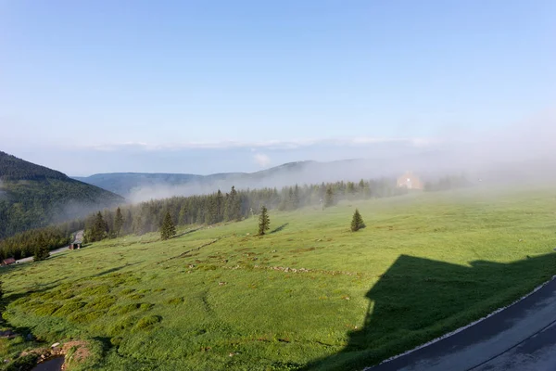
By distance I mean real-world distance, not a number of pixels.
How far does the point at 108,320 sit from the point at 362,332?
111 feet

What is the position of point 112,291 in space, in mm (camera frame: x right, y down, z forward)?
(-31412, 20149, 60688)

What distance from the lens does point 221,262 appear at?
2970 inches

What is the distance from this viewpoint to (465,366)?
2062cm

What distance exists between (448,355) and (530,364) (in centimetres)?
459

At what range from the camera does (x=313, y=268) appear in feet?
187

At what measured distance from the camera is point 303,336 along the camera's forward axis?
96.9ft

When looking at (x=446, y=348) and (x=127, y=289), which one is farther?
(x=127, y=289)

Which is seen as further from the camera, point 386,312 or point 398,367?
point 386,312

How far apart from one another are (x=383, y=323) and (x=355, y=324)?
8.55ft

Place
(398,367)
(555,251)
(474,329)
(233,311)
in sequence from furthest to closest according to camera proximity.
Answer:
(555,251) → (233,311) → (474,329) → (398,367)

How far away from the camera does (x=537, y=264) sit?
42531 mm

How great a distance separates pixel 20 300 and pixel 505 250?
300ft

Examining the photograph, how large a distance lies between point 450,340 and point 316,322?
1256 cm

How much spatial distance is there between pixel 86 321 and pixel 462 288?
49.5m

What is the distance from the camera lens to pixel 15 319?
167 ft

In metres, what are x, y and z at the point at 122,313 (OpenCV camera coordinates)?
(-21.84, 18.06, 44.97)

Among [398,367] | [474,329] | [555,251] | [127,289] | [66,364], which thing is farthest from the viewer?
[127,289]

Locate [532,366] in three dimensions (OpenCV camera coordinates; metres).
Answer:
(15.94, 11.36, 20.03)

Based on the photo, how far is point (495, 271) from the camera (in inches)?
1699

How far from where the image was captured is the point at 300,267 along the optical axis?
59219mm

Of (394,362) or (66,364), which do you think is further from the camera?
(66,364)

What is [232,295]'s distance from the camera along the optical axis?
150 feet
